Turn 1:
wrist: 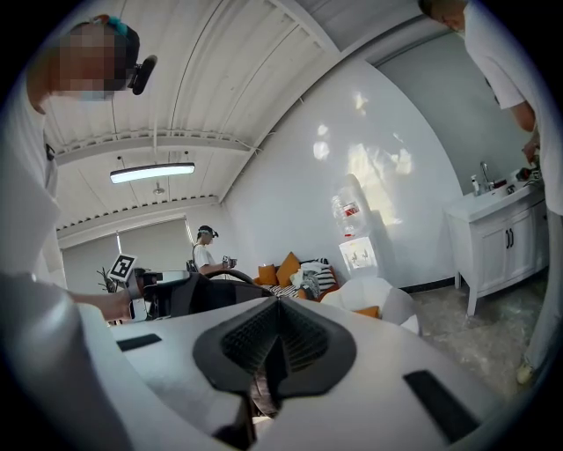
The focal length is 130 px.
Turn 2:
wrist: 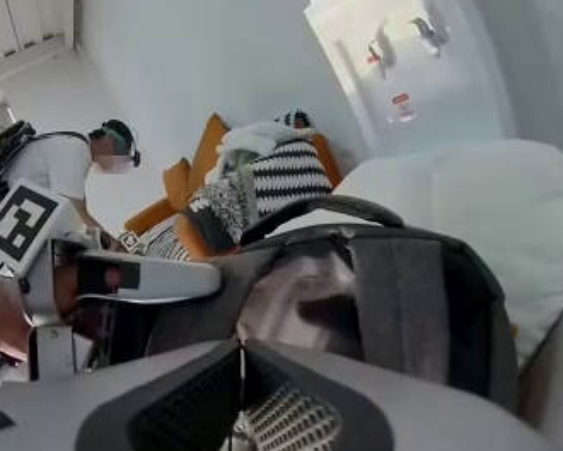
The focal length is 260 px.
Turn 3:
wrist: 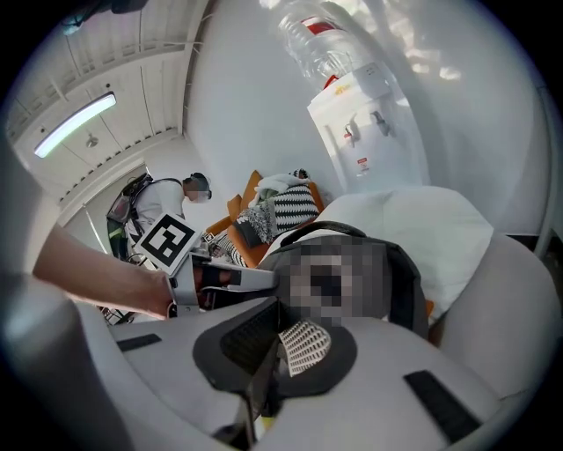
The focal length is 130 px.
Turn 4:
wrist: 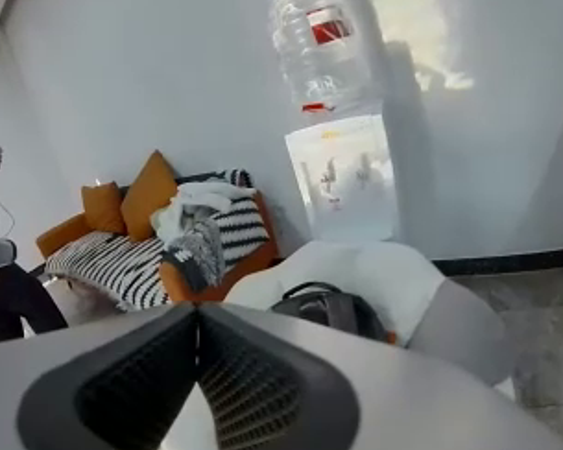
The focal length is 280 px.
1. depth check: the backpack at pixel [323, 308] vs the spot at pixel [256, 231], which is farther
The farther one is the spot at pixel [256, 231].
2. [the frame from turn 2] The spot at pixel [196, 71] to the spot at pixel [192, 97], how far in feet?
Around 0.6ft.
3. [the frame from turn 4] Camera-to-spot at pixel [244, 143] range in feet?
Close to 4.2ft.
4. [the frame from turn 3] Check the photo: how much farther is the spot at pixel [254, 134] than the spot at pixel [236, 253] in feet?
0.7ft more distance.
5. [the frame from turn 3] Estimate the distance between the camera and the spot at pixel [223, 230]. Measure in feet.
Estimated at 6.3ft.
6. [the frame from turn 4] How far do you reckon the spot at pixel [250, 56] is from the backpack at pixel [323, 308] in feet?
Around 3.2ft.
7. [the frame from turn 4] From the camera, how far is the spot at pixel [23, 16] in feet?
The camera is 4.1ft from the spot at pixel [23, 16].
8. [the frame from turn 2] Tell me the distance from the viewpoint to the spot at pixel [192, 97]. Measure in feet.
4.5ft, roughly.
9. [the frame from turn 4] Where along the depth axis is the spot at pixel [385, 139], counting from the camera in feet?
It's 2.5ft away.
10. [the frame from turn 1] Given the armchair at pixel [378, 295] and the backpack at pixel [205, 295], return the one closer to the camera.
The backpack, by the look of it.
